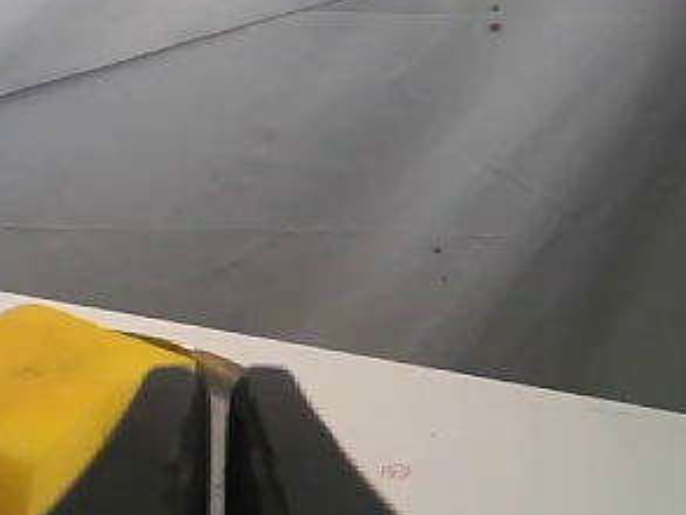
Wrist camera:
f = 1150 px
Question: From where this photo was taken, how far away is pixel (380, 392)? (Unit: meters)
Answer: 0.695 meters

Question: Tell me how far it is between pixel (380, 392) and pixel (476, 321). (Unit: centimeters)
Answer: 62.8 centimeters

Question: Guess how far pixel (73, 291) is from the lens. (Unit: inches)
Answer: 50.6 inches

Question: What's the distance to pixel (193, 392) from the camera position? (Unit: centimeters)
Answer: 11.0 centimeters

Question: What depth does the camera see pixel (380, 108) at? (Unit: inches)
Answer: 48.2 inches

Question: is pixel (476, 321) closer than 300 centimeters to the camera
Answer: Yes

